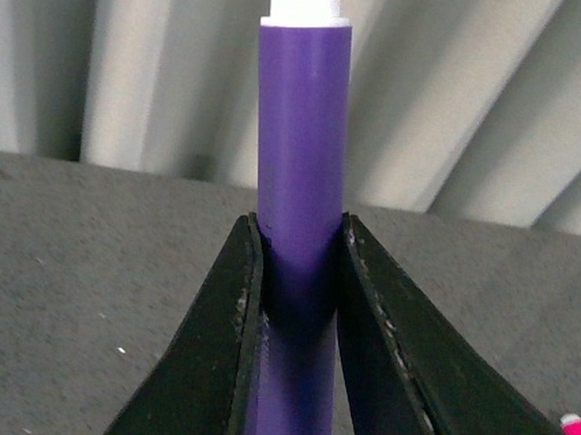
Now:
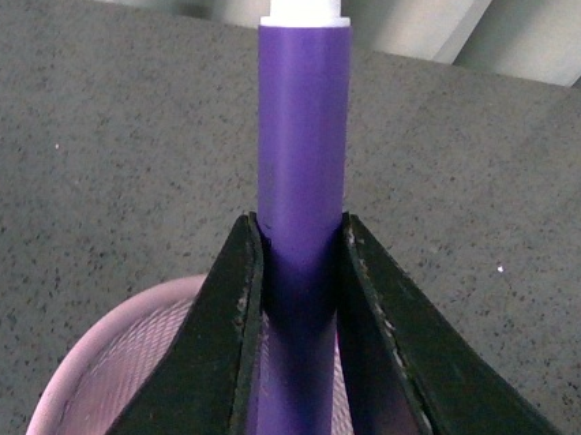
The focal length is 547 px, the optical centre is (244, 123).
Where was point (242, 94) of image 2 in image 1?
hidden
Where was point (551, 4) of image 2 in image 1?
[506, 163]
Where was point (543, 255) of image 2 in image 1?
hidden
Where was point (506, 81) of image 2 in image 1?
[474, 227]
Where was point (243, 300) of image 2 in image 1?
on the gripper
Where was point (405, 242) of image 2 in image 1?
hidden
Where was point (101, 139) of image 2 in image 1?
[137, 307]
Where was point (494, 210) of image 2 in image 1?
hidden
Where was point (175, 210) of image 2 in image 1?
hidden
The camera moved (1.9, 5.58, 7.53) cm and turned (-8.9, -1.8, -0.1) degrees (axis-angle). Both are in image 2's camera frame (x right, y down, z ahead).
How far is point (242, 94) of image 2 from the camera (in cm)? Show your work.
Same point in image 1: hidden, so can't triangulate
Estimated depth ≈ 35.9 cm
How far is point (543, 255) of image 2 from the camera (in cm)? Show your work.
Same point in image 1: hidden, so can't triangulate
Estimated depth ≈ 33.0 cm
